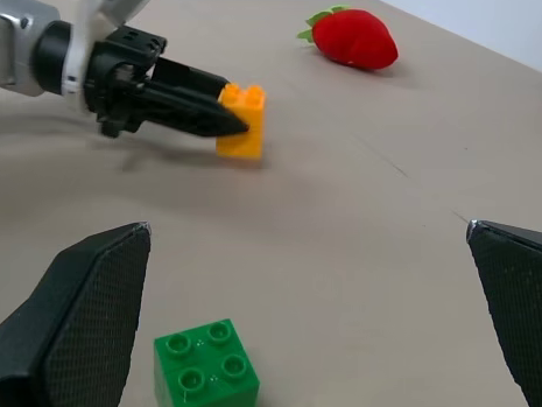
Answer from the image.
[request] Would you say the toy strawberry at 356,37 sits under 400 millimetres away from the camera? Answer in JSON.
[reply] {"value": false}
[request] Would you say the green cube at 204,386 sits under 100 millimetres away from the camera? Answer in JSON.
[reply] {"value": false}
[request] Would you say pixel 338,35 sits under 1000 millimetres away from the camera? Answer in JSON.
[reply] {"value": true}
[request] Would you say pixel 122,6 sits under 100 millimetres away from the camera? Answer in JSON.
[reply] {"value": false}
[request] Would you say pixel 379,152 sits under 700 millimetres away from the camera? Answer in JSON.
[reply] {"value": true}
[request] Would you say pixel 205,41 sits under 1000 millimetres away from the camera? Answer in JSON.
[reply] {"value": true}
